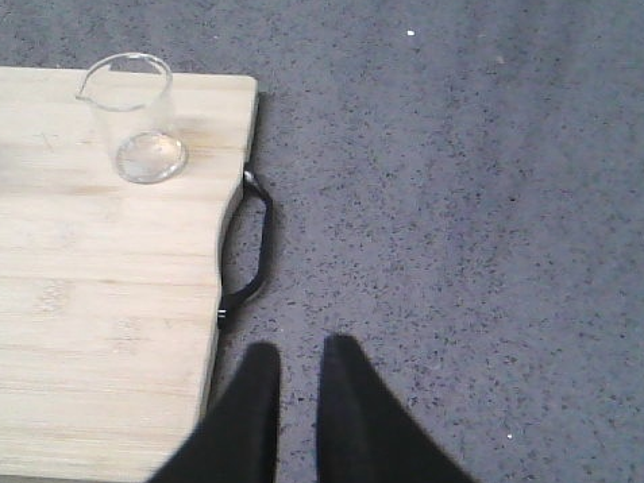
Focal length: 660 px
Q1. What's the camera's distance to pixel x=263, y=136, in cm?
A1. about 44.1 cm

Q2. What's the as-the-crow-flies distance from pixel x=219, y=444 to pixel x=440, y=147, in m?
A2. about 0.374 m

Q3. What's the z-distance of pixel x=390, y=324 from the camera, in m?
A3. about 0.350 m

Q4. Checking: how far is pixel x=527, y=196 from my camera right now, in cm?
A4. about 40.7 cm

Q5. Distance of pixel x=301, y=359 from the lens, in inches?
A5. about 13.3 in

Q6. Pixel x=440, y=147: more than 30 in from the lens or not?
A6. nope

